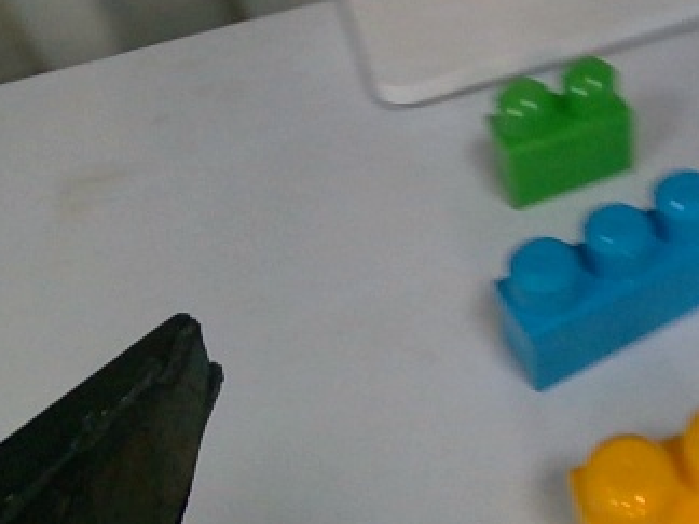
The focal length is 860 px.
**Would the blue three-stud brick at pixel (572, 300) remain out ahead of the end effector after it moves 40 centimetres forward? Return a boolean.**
false

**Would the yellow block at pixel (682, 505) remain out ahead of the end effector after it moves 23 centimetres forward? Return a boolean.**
false

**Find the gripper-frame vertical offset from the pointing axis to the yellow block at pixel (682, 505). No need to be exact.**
14 centimetres down

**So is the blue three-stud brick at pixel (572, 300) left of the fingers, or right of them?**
right

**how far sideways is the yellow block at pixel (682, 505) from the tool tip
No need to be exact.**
5 centimetres to the right

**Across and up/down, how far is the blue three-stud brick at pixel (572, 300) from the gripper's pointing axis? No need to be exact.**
3 centimetres to the right, then 13 centimetres down

